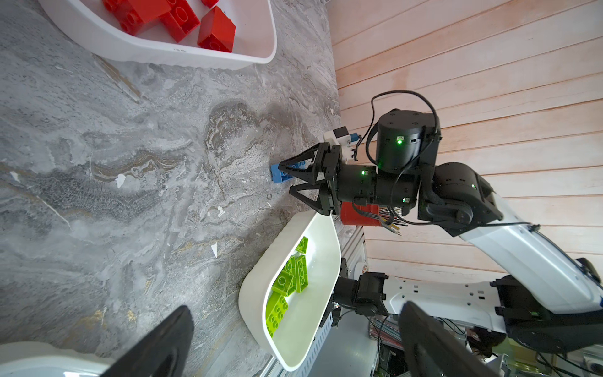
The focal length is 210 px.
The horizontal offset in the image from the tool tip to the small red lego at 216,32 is 4 in left.
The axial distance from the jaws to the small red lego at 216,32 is 10 in.
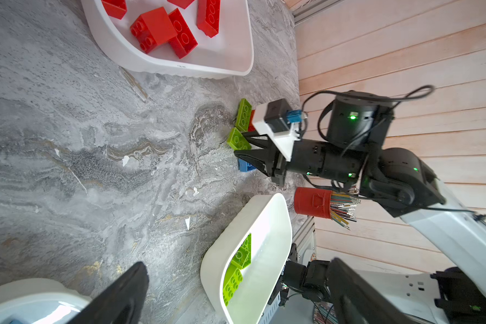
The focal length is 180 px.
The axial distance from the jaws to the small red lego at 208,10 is 13 in.
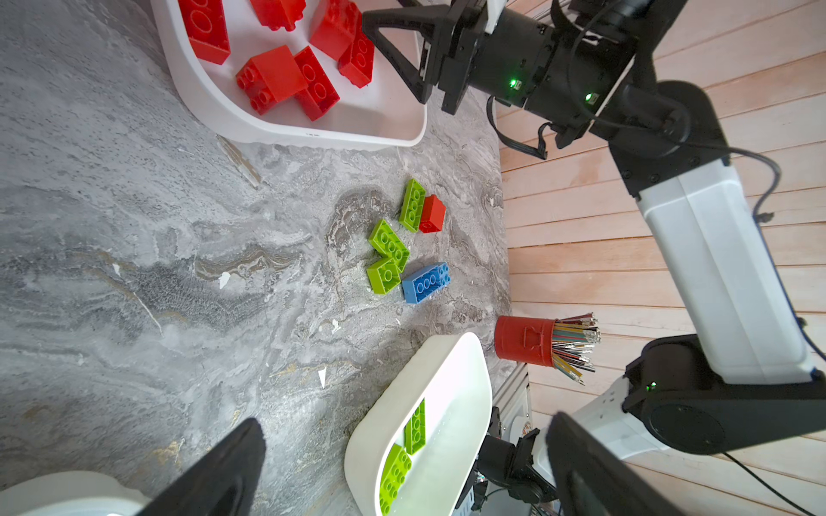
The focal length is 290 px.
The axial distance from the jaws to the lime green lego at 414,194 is 13 in.
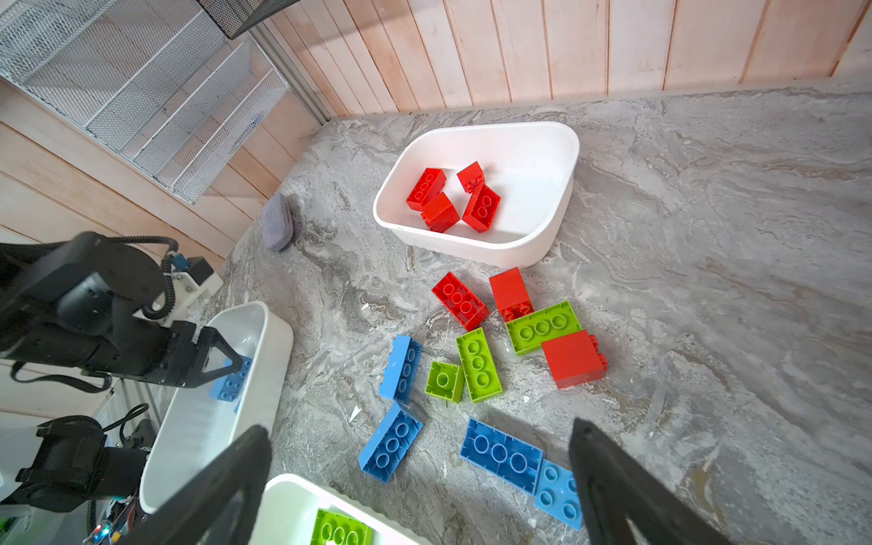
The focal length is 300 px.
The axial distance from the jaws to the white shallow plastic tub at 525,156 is 14 in.
